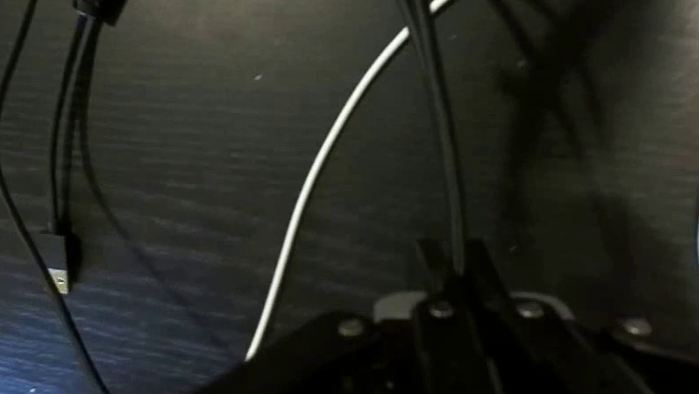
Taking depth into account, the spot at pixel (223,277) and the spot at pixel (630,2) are 0.20 m apart.
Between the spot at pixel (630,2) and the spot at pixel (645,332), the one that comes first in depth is the spot at pixel (645,332).
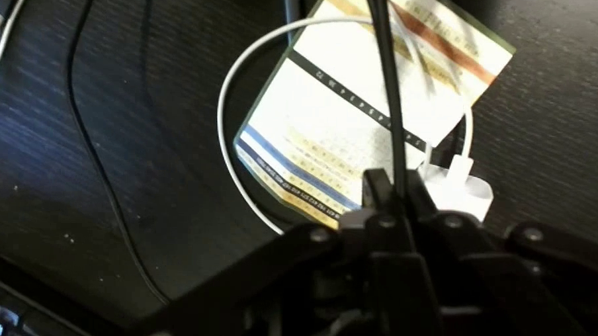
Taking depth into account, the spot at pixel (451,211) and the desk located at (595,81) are 0.17 m apart.
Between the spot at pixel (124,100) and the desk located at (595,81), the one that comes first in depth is the desk located at (595,81).
